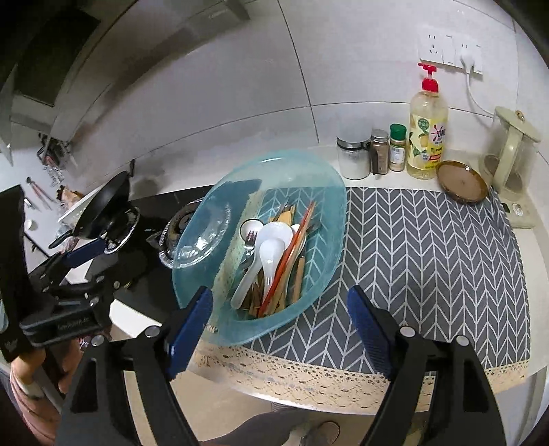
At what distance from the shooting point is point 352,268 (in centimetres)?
33.5

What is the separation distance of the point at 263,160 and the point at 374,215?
0.246m

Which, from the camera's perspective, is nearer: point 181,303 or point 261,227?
point 181,303

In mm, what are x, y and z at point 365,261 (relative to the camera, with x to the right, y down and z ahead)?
(144, 46, 336)

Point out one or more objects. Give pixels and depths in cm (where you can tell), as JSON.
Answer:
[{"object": "brown saucer", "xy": [462, 182]}, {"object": "basin", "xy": [319, 192], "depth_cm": 45.4}, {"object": "soap bottle", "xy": [427, 127], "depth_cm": 30.2}, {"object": "kettle", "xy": [511, 154]}, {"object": "utensils", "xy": [271, 254], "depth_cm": 35.4}, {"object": "tiled wall stand jars", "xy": [353, 158], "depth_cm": 41.8}]

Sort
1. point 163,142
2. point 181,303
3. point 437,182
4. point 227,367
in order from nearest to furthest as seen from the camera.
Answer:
1. point 181,303
2. point 227,367
3. point 437,182
4. point 163,142

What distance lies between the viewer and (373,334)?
3.23 inches

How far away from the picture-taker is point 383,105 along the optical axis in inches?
14.85

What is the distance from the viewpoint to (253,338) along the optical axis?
20.5 centimetres

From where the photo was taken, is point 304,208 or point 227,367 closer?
point 227,367

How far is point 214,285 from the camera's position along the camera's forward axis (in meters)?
0.372

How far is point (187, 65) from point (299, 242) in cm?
52.2

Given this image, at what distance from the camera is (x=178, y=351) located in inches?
2.79

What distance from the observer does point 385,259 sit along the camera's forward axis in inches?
12.84

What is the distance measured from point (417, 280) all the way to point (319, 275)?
16.9cm

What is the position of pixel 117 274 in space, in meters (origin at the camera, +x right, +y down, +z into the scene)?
(-0.118, 0.029, 0.118)

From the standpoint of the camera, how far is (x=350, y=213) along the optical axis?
40.3cm

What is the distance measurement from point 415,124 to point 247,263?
432 millimetres
